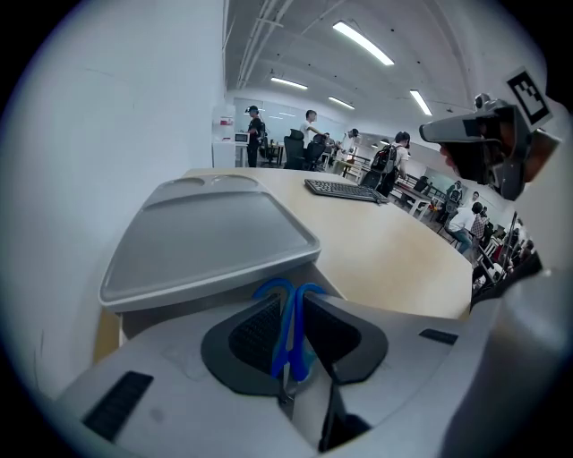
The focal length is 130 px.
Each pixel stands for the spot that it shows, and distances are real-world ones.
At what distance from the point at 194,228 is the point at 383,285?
28.9 cm

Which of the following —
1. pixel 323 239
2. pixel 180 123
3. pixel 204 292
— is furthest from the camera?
pixel 180 123

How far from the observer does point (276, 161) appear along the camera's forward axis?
188.21 inches

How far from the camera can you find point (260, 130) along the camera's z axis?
8.845 ft

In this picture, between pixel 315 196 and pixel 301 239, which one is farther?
pixel 315 196

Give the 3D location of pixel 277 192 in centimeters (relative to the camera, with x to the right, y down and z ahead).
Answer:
(-4.3, -12.4, 45.5)

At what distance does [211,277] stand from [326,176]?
2.870 feet

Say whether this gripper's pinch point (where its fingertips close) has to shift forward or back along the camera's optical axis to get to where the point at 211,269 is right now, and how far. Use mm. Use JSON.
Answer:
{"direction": "back", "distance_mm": 21}

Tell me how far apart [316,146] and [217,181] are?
2649 mm

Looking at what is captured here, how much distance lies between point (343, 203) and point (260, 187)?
351mm

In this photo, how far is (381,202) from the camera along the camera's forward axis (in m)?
0.590

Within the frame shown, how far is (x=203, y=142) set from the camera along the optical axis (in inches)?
36.00

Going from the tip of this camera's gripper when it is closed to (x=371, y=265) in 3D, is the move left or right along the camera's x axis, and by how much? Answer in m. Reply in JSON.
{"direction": "right", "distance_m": 0.151}

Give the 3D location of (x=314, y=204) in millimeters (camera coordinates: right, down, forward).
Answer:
(80, -78, 424)

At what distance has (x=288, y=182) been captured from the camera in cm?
57.1

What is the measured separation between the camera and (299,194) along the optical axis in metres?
0.472

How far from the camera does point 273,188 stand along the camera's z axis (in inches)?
19.09

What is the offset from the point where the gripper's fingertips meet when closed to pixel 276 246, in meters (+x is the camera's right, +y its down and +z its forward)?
(-0.020, -0.037, 0.012)

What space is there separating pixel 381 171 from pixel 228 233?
6.838 ft

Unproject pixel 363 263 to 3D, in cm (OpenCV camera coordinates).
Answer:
(14.1, 6.7, 24.0)

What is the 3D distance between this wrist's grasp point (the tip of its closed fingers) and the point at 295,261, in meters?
0.026

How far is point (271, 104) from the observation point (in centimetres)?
377.4

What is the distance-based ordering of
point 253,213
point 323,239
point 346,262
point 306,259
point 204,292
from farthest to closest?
point 323,239, point 346,262, point 253,213, point 306,259, point 204,292

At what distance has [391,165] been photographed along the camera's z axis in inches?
57.50

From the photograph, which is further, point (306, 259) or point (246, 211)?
point (246, 211)
